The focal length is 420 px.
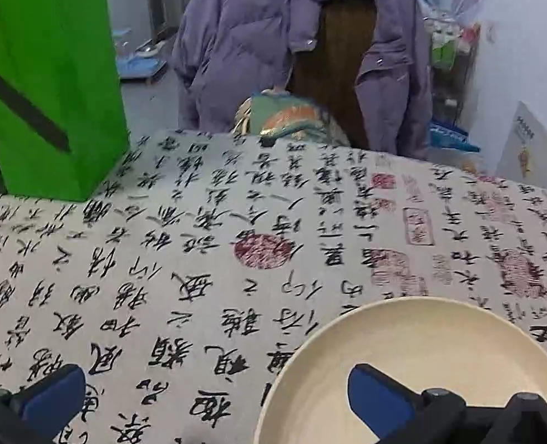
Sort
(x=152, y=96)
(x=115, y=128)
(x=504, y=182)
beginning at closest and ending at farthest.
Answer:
(x=115, y=128), (x=504, y=182), (x=152, y=96)

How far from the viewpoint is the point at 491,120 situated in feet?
4.567

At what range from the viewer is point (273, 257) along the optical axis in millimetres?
302

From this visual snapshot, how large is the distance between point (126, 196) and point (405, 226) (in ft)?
0.801

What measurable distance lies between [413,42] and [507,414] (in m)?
0.921

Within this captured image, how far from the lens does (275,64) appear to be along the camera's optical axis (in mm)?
903

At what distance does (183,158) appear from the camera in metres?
0.403

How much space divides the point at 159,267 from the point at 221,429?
0.427 ft

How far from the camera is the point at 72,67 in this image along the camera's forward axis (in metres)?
0.291

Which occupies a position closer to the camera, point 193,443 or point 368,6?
point 193,443

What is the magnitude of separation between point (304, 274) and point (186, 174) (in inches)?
6.22

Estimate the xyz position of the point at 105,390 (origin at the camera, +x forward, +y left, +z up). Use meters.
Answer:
(0.212, 0.096, -0.097)

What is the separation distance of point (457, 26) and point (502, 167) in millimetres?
723

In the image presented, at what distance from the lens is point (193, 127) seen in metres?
1.059

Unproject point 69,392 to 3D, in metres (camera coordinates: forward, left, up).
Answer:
(0.108, 0.062, -0.052)

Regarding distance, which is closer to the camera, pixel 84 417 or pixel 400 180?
pixel 84 417

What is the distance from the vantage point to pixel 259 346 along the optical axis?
0.245m

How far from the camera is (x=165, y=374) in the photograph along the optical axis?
22.4 centimetres

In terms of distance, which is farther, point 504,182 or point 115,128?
point 504,182

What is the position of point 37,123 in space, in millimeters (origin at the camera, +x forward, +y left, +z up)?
(297, 191, 87)

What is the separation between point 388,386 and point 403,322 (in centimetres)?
13.9

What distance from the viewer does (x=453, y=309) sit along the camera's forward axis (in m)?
0.239

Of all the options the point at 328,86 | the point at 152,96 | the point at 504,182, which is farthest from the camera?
the point at 152,96
